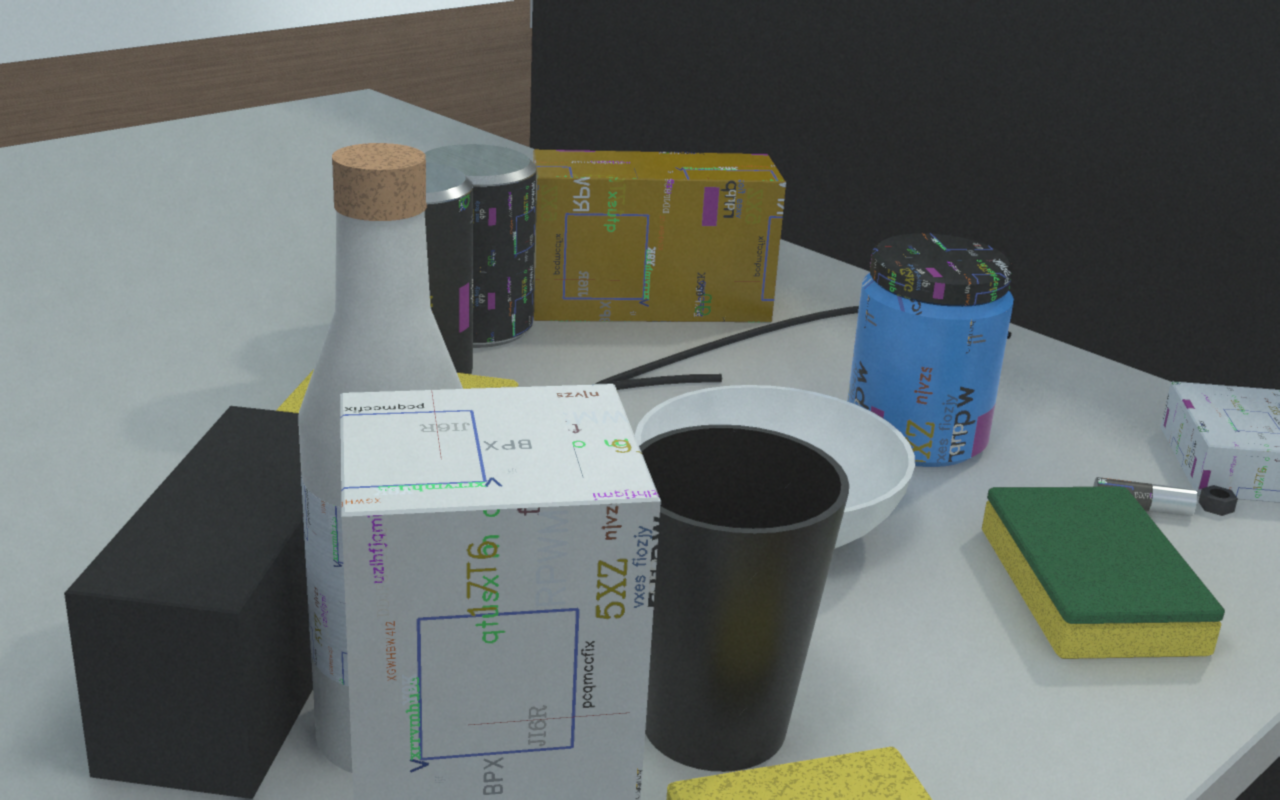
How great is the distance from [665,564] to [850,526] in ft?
0.560

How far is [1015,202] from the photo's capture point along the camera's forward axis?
1.220 metres

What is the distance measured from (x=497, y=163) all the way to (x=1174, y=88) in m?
0.534

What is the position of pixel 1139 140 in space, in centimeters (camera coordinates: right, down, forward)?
(38.2, -19.9, 112.6)

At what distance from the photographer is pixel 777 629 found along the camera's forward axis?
20.92 inches

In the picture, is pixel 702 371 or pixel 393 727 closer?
pixel 393 727

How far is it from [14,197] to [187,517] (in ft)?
2.194

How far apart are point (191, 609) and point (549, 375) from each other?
39.9 centimetres

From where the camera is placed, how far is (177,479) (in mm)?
580

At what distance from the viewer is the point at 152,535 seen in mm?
542

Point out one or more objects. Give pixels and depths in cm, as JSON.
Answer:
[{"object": "nut", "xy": [1218, 500], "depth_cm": 76.4}, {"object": "box", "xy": [200, 618], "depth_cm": 50.4}]

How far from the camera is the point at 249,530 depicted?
54.8cm

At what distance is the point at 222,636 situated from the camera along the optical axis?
0.506 metres

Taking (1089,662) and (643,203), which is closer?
(1089,662)

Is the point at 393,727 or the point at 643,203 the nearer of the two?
the point at 393,727

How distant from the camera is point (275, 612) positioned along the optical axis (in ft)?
1.769

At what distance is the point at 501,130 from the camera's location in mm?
4357

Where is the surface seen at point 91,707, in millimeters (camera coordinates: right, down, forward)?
(-197, 110, 527)
